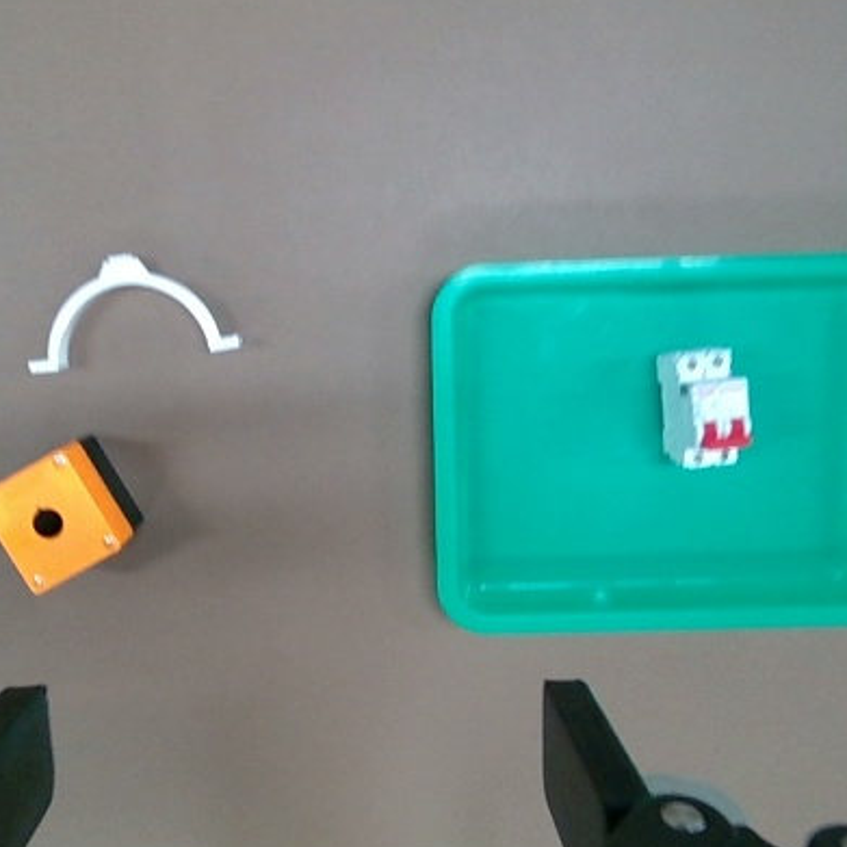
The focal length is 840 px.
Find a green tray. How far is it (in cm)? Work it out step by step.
Position in the image: (575, 529)
Edge pixels: (675, 258), (684, 626)
Size in the image = √((684 - 675)² + (626 - 258)²) = 368 px
Actual size ≈ 26.1 cm
Distance from the camera = focal length × actual size / size in the image = 840 × 26.1 / 368 = 59.6 cm
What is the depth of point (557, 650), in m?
0.63
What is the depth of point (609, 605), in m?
0.61
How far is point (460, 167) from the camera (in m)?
0.58
